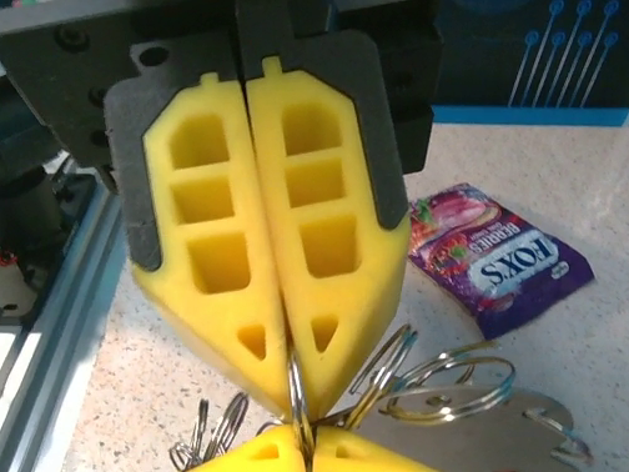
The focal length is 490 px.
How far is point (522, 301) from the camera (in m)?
0.39
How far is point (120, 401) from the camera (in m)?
0.33
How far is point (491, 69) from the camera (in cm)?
67.6
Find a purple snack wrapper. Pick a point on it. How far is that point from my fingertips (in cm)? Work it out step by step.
Where the fingertips would meet: pixel (311, 453), depth ≈ 9.3 cm
Purple snack wrapper: pixel (508, 270), depth ≈ 39.8 cm
Ahead = object depth - fingertip depth = 39.8 - 9.3 = 30.5 cm
Right of the fingertips ≈ 16.6 cm
Down from the fingertips ≈ -3.6 cm
Straight-line distance = √(ahead² + right² + down²) = √(30.5² + 16.6² + (-3.6)²) = 34.9 cm
